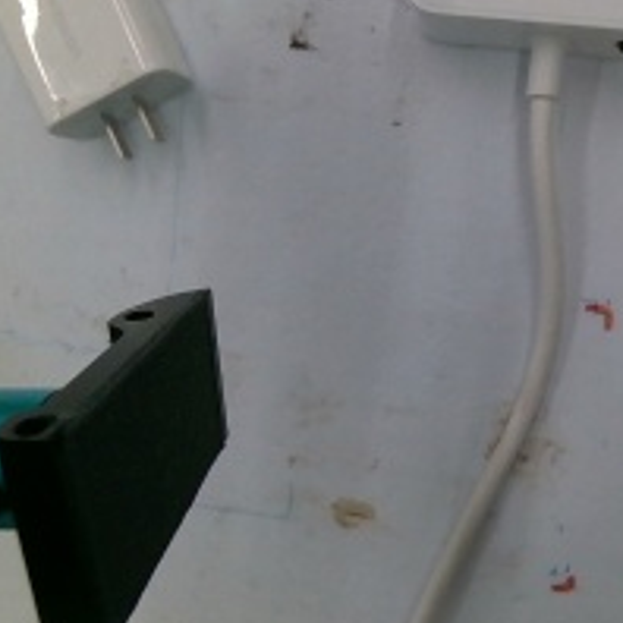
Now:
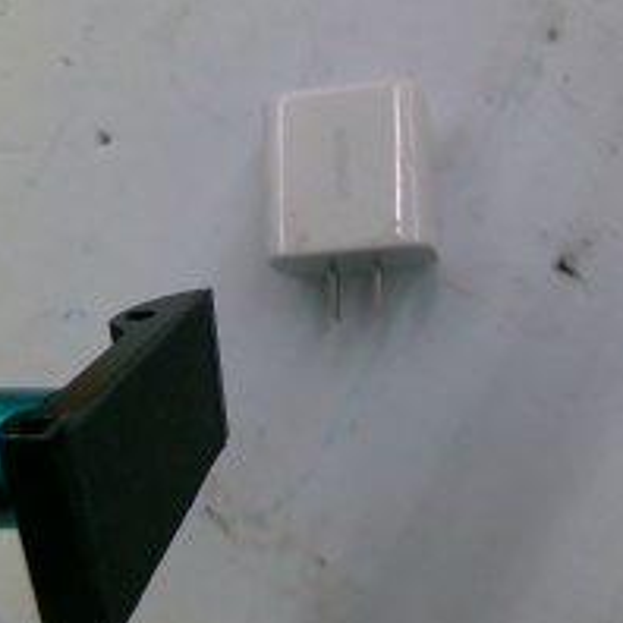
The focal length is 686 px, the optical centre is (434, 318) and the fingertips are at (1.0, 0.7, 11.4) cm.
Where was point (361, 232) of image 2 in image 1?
[104, 79]
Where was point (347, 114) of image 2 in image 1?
out of view
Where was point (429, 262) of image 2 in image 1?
[187, 84]
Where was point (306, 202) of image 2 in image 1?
[51, 71]
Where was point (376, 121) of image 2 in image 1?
out of view
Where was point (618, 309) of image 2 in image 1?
[353, 63]
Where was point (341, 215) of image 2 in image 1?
[82, 70]
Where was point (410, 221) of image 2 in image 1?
[139, 55]
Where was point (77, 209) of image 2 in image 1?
out of view
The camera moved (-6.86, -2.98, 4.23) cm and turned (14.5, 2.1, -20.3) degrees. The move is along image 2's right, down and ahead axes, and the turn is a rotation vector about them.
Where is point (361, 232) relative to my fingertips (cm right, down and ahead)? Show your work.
In image 1: (104, 79)
Lens distortion: small
Corrected for the turn = (104, 79) rotated by (-14.5, -2.1, 20.3) degrees = (167, 160)
Disparity in x = 167 − 361 = -194 px
Pixels from centre = 167 − 434 = -267 px
Depth = (focal length × move right − pixels from centre × move ahead) / disparity = (686 × (-6.86) − (-267) × 4.23) / (-194) = (-4705.96 − (-1129.41)) / (-194) = -3576.55 / (-194) = 18.4 cm
Right of the camera = (x − centre x) × depth / focal length = (361 − 434) × 18.4 / 686 = -2.0 cm
Down from the camera = (y − centre y) × depth / focal length = (232 − 318) × 18.4 / 686 = -2.3 cm
Offset = (right, down, depth) − fingertips = (-2.0, -2.3, 18.4) − (1.0, 0.7, 11.4) = (-3.0, -3.0, 7.0) cm
Is that point where the fingertips would close? no
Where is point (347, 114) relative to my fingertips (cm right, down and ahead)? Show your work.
In image 1: out of view, so can't triangulate
Estimated depth ≈ 18.9 cm
Right of the camera = (x − centre x) × depth / focal length = (347 − 434) × 18.9 / 686 = -2.4 cm
Down from the camera = (y − centre y) × depth / focal length = (114 − 318) × 18.9 / 686 = -5.6 cm
Offset = (right, down, depth) − fingertips = (-2.4, -5.6, 18.9) − (1.0, 0.7, 11.4) = (-3.4, -6.3, 7.5) cm
Is that point where the fingertips would close? no
